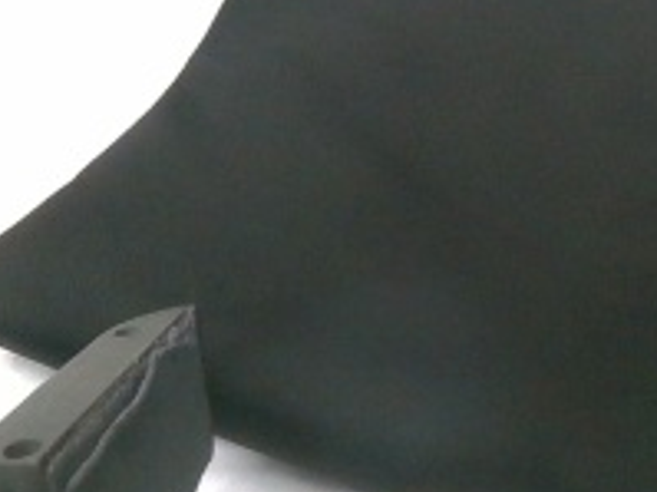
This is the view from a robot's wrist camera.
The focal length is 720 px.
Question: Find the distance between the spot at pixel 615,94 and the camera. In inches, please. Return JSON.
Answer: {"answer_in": 7.7}

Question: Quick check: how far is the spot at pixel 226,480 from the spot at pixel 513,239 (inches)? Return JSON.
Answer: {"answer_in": 3.4}

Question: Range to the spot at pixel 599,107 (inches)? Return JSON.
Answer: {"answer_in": 7.6}

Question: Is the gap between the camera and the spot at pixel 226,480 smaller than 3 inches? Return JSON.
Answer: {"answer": false}

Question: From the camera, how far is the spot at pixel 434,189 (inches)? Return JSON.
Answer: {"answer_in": 7.0}

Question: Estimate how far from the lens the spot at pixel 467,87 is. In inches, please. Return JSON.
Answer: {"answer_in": 7.6}

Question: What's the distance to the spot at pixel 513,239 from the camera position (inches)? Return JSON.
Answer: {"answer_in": 6.7}

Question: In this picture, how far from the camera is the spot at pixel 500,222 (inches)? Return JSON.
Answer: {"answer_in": 6.8}

